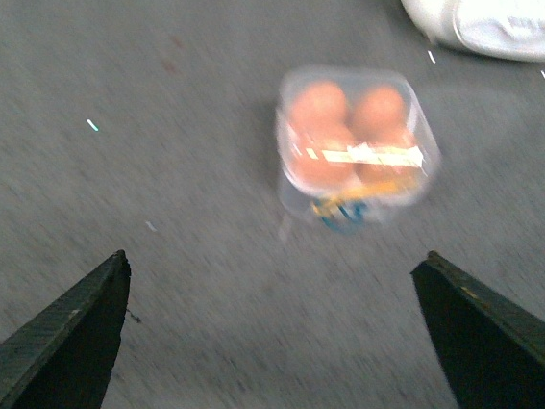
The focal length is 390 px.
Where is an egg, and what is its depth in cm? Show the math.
Position in the image: (379, 112)
Opposite edges: (351, 125), (402, 98)
Apparent size = √((402 − 351)² + (125 − 98)²) = 58 px
Real size ≈ 4.3 cm
Depth = focal length × real size / apparent size = 390 × 4.3 / 58 = 28.9 cm
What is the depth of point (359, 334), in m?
0.224
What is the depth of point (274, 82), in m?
0.381
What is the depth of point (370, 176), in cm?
25.3
